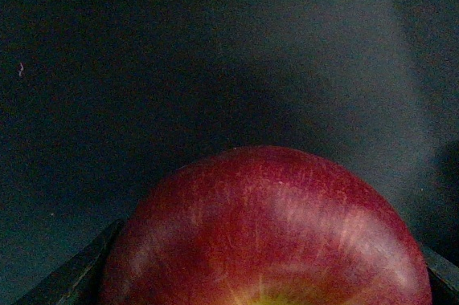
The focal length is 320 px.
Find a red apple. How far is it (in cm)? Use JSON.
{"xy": [267, 221], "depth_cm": 6.3}
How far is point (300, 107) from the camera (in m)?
0.121
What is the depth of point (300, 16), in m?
0.120
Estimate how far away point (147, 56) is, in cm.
12.2
